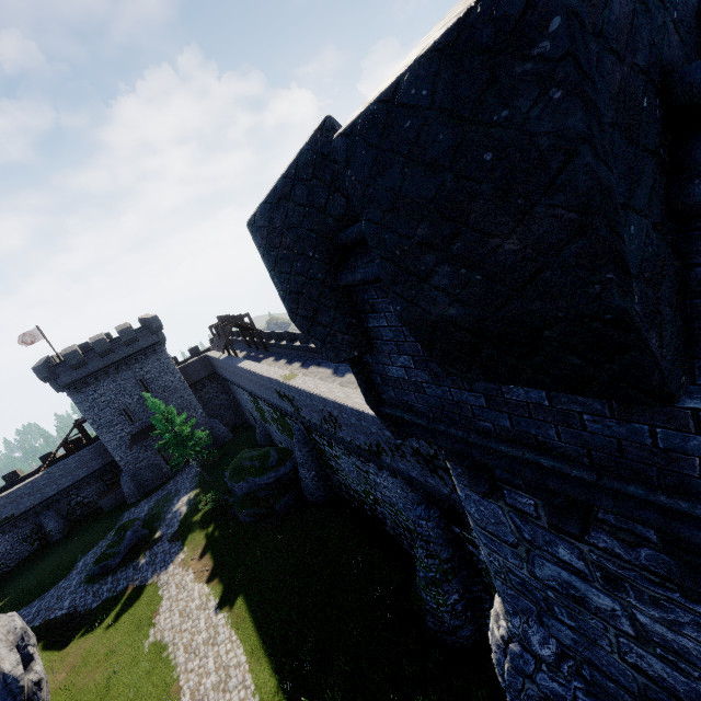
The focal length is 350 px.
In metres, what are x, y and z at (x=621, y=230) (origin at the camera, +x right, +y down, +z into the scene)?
(0.94, -0.41, 1.21)

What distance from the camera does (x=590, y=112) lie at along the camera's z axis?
1.11 metres

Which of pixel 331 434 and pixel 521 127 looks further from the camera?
pixel 331 434

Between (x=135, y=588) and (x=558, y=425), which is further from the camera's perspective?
(x=135, y=588)

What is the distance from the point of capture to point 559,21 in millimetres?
1049

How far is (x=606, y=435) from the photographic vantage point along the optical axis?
2197 mm

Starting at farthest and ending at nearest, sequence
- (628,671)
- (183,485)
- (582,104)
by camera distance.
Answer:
(183,485)
(628,671)
(582,104)

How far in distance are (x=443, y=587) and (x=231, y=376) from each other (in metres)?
27.8

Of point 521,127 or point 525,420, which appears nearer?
point 521,127

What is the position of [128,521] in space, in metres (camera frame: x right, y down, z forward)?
(-19.65, 15.18, 31.05)

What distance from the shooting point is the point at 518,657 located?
5.41m

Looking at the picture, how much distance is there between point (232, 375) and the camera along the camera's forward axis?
3469 cm

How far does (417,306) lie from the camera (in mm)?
2180

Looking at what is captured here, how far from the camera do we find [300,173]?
3377mm

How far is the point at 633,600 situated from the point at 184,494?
126ft

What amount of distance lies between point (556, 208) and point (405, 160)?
768 mm

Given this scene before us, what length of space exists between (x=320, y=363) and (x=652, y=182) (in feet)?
77.3

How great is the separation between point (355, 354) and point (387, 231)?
2.07 m

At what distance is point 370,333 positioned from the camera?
12.6 ft

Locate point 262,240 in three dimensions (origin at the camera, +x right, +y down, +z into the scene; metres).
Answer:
(-0.93, -1.16, 3.69)

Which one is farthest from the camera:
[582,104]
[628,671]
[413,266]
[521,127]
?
[628,671]

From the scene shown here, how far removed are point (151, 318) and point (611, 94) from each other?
4337 cm

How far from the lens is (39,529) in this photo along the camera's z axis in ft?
123
